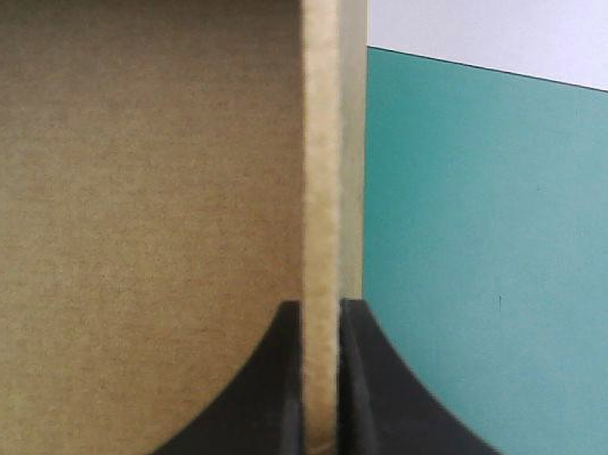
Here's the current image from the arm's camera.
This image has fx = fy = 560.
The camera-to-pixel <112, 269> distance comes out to 18.4cm.
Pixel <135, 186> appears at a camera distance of 18.2cm.
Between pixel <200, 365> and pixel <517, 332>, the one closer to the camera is pixel <200, 365>.
